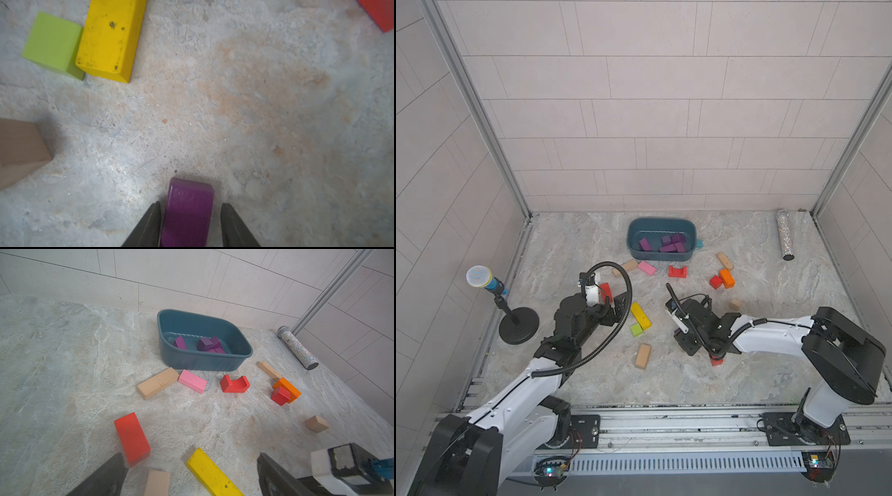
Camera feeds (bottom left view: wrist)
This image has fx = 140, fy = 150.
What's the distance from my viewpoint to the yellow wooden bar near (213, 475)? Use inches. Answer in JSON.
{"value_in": 8.1}
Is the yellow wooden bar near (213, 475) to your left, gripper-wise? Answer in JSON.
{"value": false}
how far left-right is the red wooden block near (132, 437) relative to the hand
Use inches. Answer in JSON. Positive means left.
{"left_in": 3.5}
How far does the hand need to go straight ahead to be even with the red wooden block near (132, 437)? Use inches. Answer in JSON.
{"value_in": 3.1}
